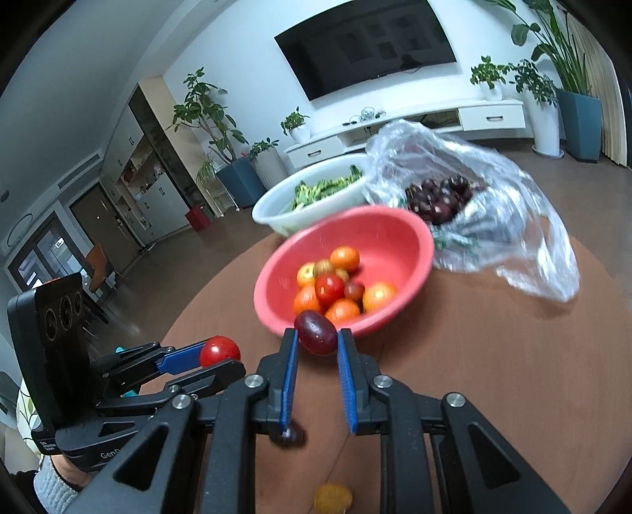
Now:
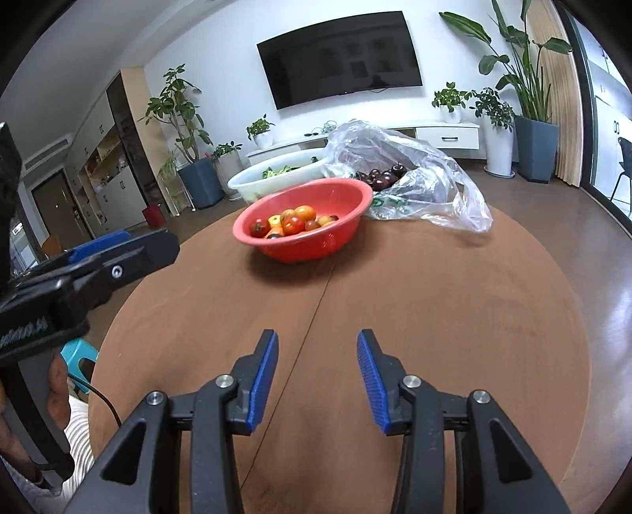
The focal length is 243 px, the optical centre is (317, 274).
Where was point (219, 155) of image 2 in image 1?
[256, 153]
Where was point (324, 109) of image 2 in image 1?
[358, 95]
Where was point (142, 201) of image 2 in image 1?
[183, 204]
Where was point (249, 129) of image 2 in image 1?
[283, 124]
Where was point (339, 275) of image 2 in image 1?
[388, 363]
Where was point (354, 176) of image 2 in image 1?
[404, 202]
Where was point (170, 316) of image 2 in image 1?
hidden
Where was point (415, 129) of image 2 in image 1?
[457, 109]
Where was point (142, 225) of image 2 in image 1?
[187, 228]
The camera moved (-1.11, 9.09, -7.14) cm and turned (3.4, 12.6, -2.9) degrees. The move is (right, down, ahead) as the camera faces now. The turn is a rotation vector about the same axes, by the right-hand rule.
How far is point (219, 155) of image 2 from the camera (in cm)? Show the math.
Same point in image 1: (256, 153)
Lens distortion: too large to triangulate
Estimated depth ≈ 200.7 cm
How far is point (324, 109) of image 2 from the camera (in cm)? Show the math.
Same point in image 1: (358, 95)
Lens distortion: too large to triangulate
Estimated depth ≈ 184.0 cm
